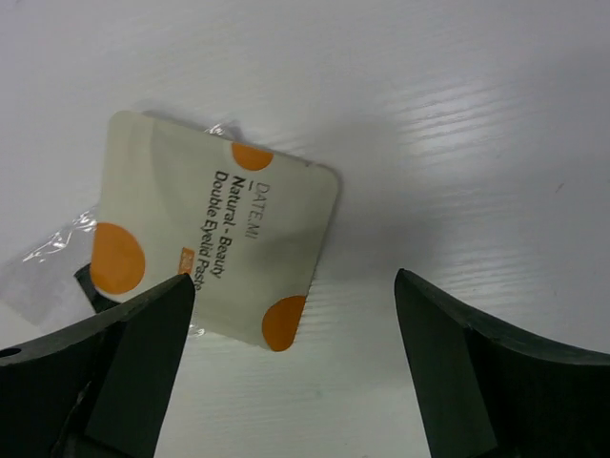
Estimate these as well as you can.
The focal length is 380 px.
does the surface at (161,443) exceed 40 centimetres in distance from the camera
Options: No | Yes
No
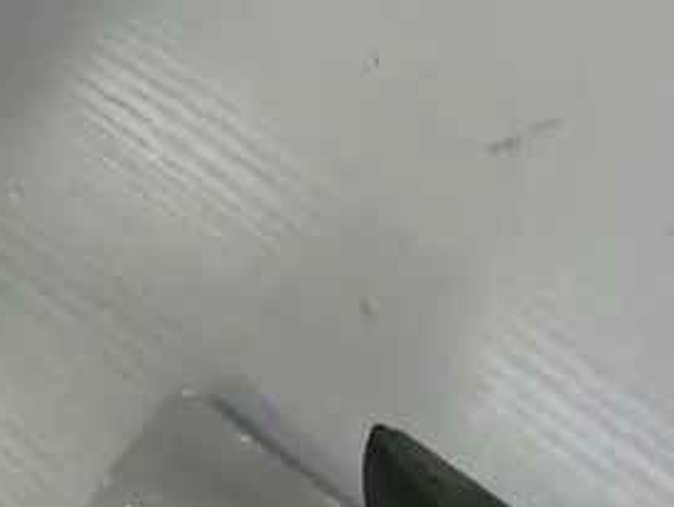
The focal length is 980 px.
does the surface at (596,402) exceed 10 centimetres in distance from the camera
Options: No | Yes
Yes
